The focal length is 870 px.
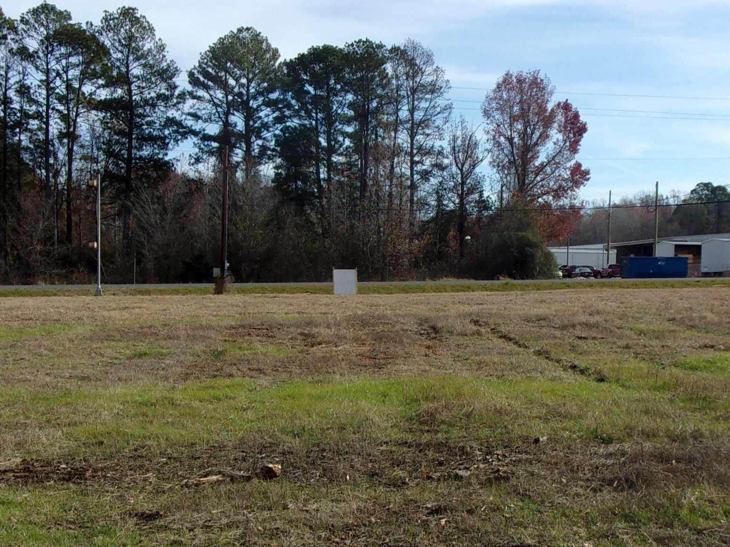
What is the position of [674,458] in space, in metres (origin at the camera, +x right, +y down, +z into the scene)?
(2.64, 1.57, 7.10)

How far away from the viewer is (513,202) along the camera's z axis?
63.8m

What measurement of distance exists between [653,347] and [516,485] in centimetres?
1015

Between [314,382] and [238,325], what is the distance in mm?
9602

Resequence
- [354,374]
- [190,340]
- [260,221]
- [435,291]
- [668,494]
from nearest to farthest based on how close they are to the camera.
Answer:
[668,494]
[354,374]
[190,340]
[435,291]
[260,221]

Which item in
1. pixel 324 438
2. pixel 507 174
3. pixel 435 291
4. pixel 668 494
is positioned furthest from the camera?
pixel 507 174

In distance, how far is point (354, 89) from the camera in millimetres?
66846

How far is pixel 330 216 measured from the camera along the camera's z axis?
64116mm

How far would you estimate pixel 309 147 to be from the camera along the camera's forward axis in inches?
2627

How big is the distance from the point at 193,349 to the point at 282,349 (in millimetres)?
1658

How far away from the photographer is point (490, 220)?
6581 cm

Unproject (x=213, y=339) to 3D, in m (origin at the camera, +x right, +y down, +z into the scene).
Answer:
(-3.10, 1.40, 18.23)

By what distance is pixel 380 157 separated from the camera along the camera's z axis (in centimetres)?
6651

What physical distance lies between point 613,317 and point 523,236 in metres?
37.6

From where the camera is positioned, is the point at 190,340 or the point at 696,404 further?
the point at 190,340

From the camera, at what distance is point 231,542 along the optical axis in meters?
5.42

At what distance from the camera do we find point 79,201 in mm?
65566

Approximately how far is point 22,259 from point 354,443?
56.3 meters

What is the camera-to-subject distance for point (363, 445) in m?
8.08

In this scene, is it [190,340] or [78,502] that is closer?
[78,502]

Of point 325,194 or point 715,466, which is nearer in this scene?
point 715,466

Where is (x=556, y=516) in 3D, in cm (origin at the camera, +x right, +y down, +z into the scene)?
(131, 167, 573)

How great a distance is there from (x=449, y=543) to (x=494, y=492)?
1.22 metres
